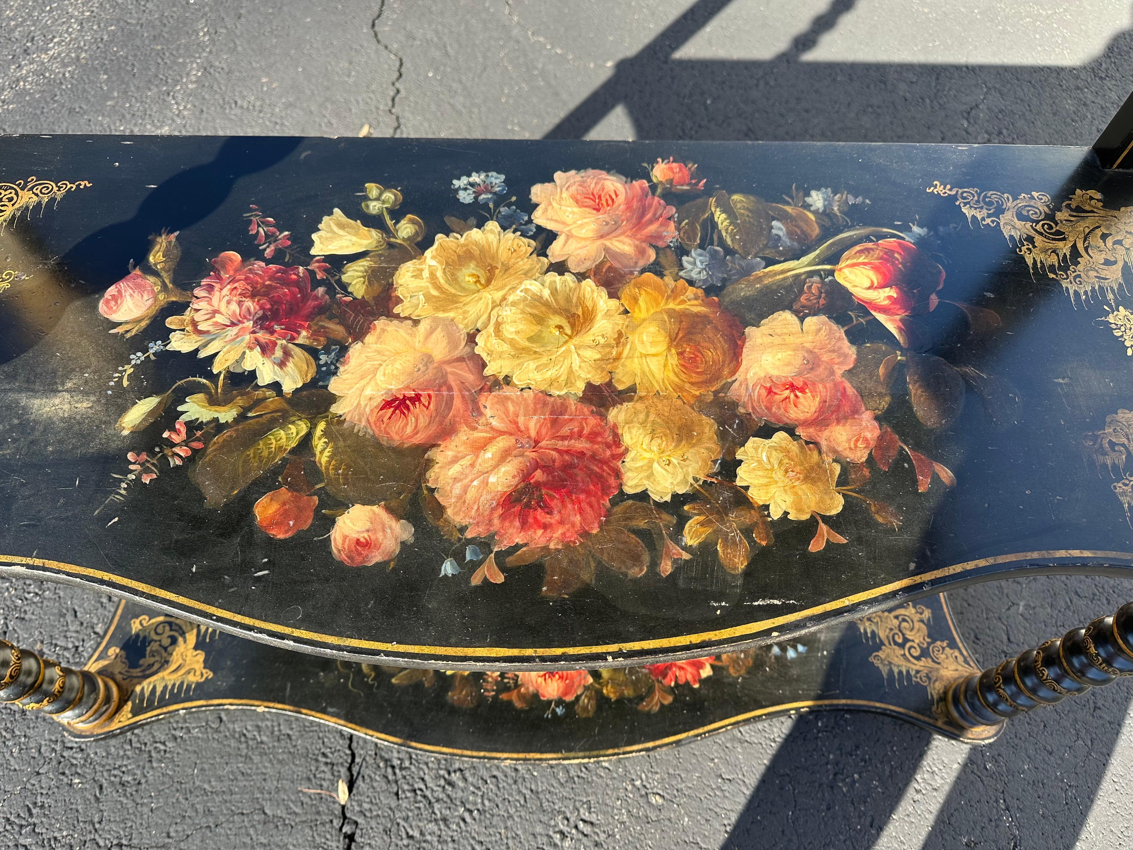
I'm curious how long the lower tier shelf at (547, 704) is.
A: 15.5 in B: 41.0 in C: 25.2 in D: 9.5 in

C

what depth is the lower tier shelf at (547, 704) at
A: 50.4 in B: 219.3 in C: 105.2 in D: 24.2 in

D

